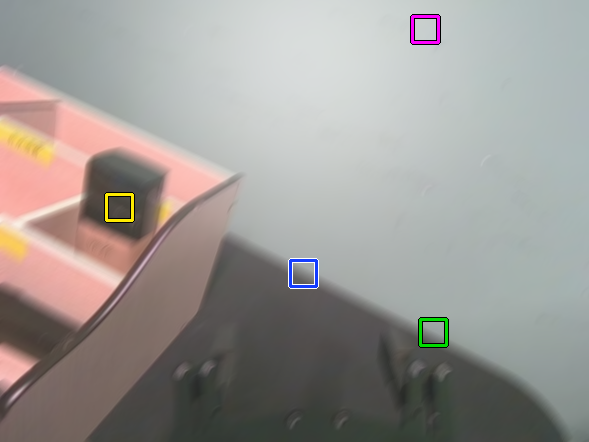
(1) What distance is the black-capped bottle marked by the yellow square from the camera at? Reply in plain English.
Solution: The camera depth at the black-capped bottle marked by the yellow square is 0.207 meters.
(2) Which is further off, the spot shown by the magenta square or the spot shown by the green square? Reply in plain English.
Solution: Measured from the camera, the farther of the spot shown by the magenta square and the spot shown by the green square is the spot shown by the green square.
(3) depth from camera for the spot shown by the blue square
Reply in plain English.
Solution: The spot shown by the blue square has a depth from the camera of 0.443 meters.
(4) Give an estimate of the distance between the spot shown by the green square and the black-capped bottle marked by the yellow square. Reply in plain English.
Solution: As the crow flies, the spot shown by the green square to the black-capped bottle marked by the yellow square is 0.386 meters.
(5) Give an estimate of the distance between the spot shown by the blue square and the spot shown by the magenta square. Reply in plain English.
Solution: The real-world distance between the spot shown by the blue square and the spot shown by the magenta square is approximately 0.289 meters.
